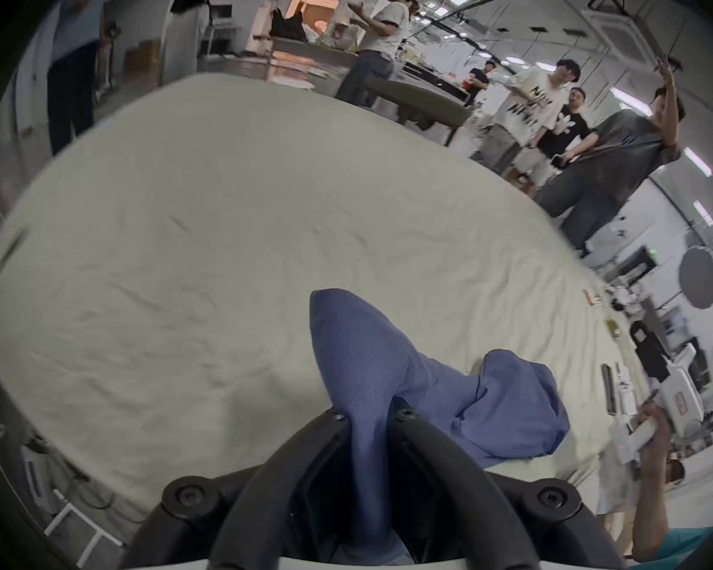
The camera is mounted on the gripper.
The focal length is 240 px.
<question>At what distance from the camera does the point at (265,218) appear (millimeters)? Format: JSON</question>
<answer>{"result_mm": 326}</answer>
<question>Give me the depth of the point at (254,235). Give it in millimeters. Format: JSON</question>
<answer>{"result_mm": 305}</answer>
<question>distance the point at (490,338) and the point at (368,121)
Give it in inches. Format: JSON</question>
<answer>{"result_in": 31.5}</answer>
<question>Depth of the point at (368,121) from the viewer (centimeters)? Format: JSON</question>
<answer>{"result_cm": 74.0}</answer>
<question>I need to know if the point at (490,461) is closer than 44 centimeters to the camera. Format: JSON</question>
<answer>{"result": true}</answer>
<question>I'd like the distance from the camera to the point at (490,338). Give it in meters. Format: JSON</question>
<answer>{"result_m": 0.352}</answer>
